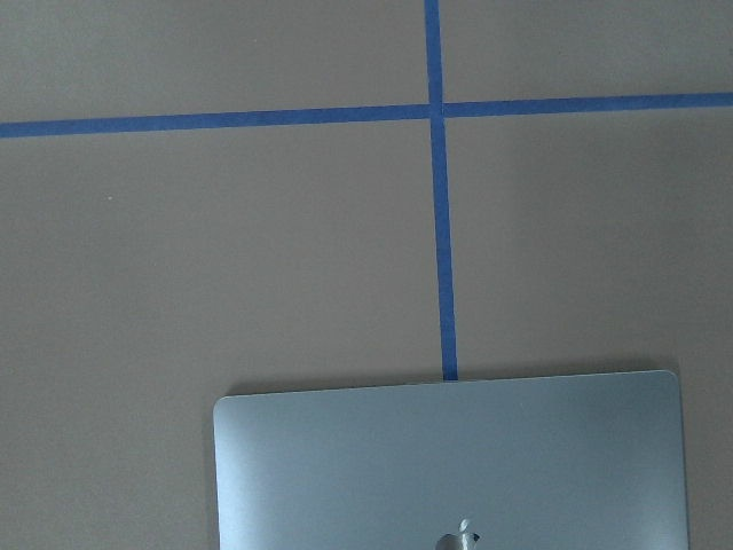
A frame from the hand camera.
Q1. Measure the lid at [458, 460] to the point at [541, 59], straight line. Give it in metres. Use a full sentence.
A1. Measured point to point, the lid at [458, 460] and the point at [541, 59] are 0.274 metres apart.

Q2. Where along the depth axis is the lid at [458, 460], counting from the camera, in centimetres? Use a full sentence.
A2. Looking through the camera, the lid at [458, 460] is about 34.3 centimetres away.

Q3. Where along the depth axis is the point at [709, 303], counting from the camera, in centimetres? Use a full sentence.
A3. The distance from the camera to the point at [709, 303] is 35.9 centimetres.

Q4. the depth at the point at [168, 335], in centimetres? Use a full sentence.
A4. From the viewpoint of this photo, the point at [168, 335] is 35.3 centimetres away.

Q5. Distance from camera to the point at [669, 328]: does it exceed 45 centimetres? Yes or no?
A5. no

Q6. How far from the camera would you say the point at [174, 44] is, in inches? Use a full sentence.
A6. In this image, the depth of the point at [174, 44] is roughly 14.1 inches.

